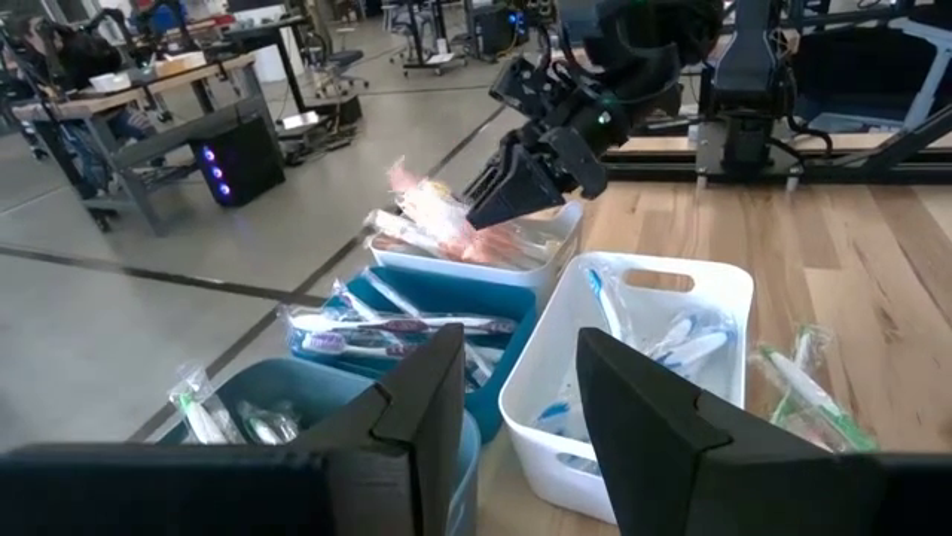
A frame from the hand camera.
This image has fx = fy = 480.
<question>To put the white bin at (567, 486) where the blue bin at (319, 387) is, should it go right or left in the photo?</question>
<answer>Left.</answer>
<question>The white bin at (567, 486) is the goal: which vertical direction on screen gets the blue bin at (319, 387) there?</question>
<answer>Down.</answer>
